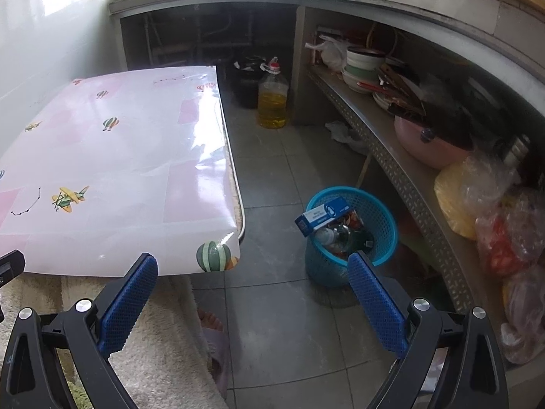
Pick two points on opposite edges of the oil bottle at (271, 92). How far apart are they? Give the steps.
Real size: about 13.9 cm
Edges: (258, 92), (287, 93)
Size in the image = sqrt((287 - 258)^2 + (93 - 92)^2) = 29 px
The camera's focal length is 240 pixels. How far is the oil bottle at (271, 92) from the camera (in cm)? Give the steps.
Distance = focal length * real size / size in the image = 240 * 13.9 / 29 = 115.0 cm
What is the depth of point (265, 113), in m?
1.138
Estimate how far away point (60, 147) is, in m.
0.312
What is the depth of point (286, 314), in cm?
56.6
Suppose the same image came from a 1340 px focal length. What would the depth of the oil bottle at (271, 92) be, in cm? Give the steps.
Distance = focal length * real size / size in the image = 1340 * 13.9 / 29 = 642.3 cm
